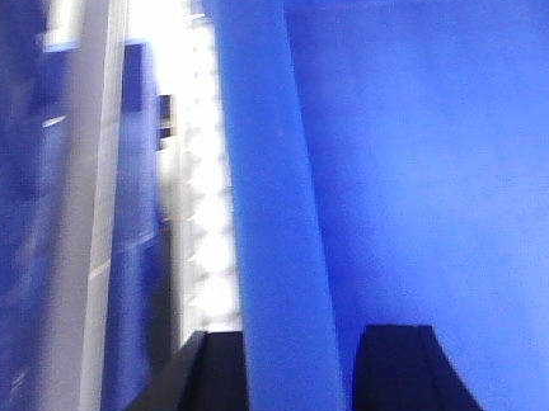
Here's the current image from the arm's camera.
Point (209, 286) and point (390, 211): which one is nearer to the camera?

Point (390, 211)

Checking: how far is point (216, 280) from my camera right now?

Approximately 0.388 metres

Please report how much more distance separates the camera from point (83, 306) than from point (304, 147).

Approximately 0.246 metres

